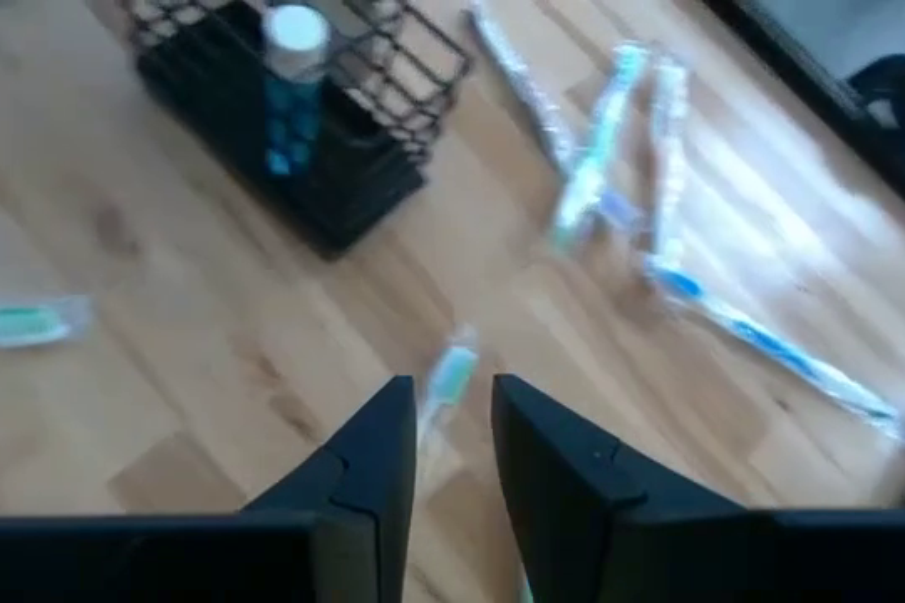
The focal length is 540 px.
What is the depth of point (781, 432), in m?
0.329
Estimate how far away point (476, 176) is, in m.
0.335
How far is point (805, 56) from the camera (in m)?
0.430
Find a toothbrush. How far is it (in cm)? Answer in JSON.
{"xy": [587, 181], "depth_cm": 33.5}
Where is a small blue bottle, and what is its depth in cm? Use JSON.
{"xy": [304, 39], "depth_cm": 21.3}
